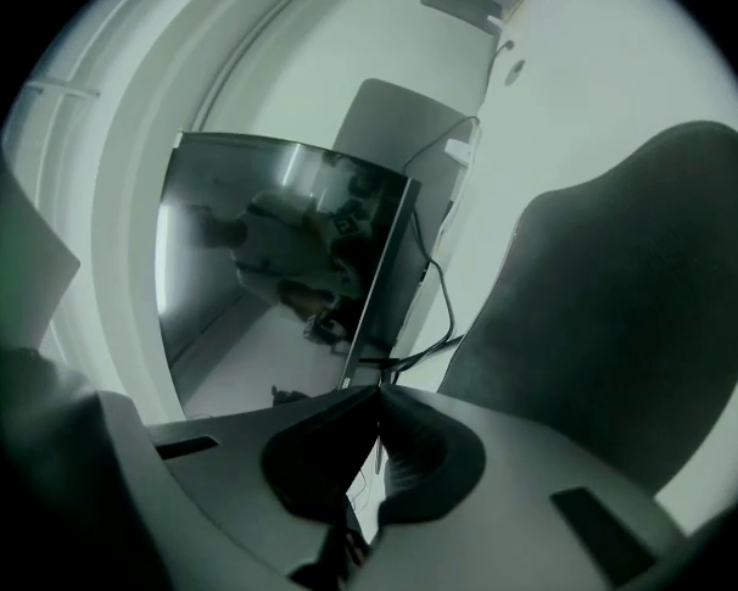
Of pixel <228, 382> and pixel <509, 317>, nearest the camera position is pixel <509, 317>.
Ranking pixel <291, 202> and pixel <417, 149> by depth, the farther comes out as pixel <417, 149>.
From the lens, pixel <536, 290> is about 11.7 cm away.
The depth of pixel <373, 134> is 27.3 cm.
Measured from the camera, pixel <414, 254> is 34.6 cm away.
